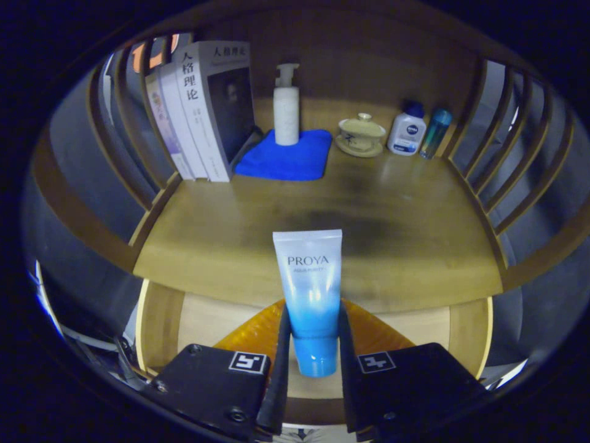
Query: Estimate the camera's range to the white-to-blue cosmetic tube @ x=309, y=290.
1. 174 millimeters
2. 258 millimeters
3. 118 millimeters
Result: 3
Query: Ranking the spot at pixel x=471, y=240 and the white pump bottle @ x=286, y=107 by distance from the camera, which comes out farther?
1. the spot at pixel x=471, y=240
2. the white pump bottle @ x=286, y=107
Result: 2
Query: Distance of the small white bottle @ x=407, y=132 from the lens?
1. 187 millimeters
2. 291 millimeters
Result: 2
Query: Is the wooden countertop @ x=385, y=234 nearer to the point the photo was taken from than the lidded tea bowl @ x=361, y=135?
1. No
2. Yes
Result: 2
